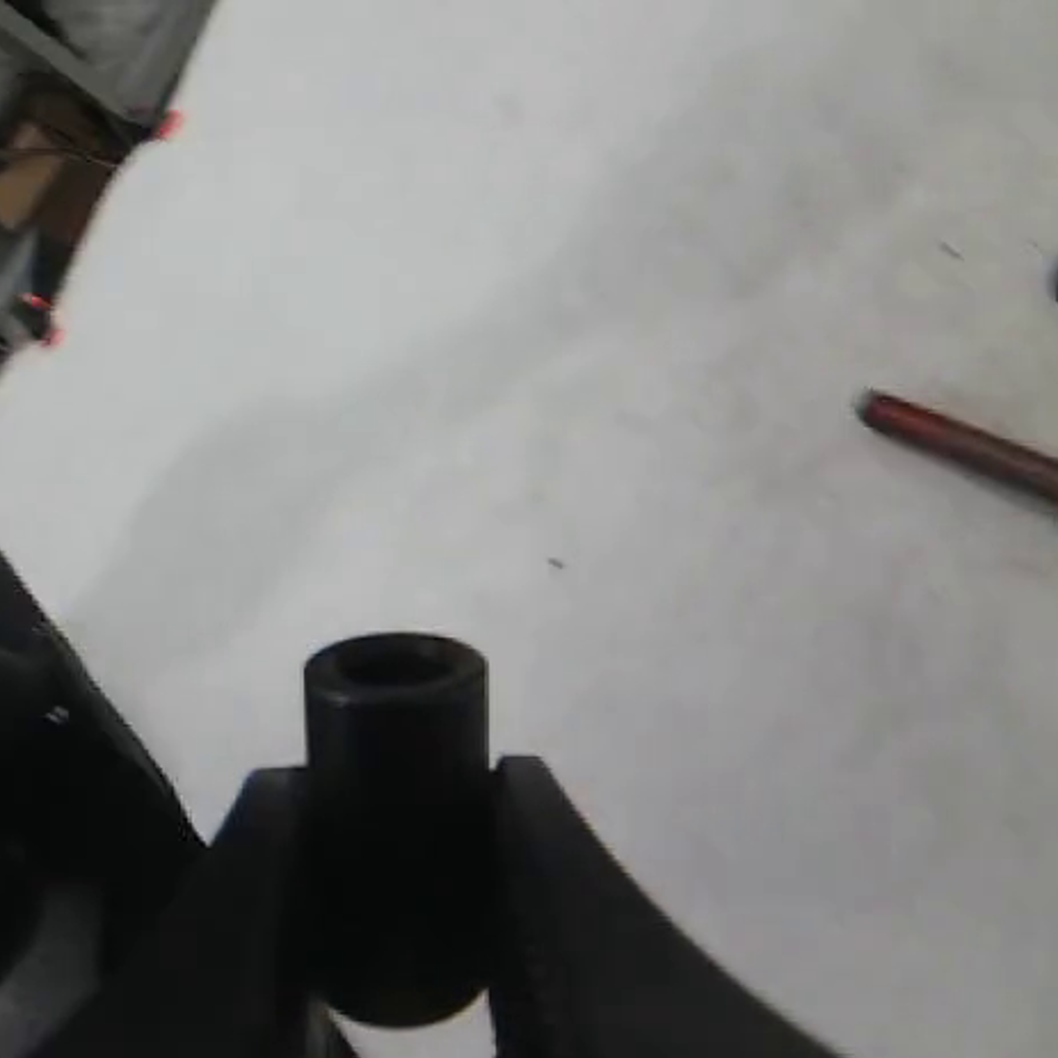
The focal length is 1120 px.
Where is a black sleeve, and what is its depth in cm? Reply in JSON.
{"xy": [396, 714], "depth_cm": 10.2}
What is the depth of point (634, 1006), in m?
0.075
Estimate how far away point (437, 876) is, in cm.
10.5
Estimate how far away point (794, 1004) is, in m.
0.255
